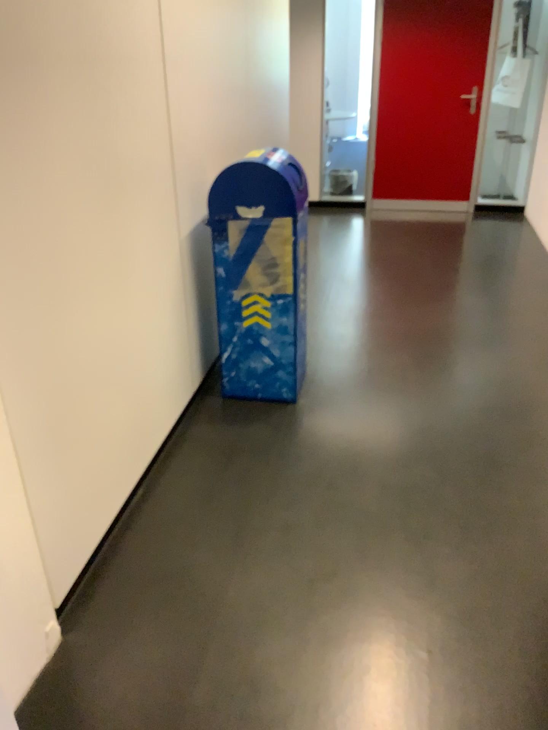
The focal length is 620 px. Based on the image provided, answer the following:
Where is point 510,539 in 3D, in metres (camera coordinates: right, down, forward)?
(0.80, 0.61, 2.07)

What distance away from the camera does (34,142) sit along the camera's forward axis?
145cm

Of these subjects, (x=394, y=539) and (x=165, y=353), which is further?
(x=165, y=353)

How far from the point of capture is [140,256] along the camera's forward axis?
2.10 meters

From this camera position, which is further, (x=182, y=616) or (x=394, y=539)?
(x=394, y=539)

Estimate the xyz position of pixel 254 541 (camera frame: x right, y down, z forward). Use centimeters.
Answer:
(-6, 62, 207)

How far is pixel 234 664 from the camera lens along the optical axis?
1.66 metres

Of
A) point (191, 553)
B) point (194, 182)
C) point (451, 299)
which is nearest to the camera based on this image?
point (191, 553)

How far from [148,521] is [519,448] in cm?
151

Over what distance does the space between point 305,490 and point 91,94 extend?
1.51 m

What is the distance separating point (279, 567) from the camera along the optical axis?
197 cm

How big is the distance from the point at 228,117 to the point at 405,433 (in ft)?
5.61

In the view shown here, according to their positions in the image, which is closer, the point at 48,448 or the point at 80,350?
the point at 48,448

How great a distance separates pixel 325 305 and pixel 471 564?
224 centimetres

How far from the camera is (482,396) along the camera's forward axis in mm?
2896

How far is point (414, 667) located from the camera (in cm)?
165

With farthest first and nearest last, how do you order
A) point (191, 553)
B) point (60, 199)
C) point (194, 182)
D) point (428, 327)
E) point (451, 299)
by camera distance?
point (451, 299) → point (428, 327) → point (194, 182) → point (191, 553) → point (60, 199)

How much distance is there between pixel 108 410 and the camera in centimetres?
196

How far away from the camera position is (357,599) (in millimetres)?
1851

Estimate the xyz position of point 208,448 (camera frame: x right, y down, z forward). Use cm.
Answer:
(-27, 38, 258)

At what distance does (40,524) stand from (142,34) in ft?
5.07

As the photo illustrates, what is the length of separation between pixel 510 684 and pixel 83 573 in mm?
1245

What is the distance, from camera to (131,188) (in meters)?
1.99
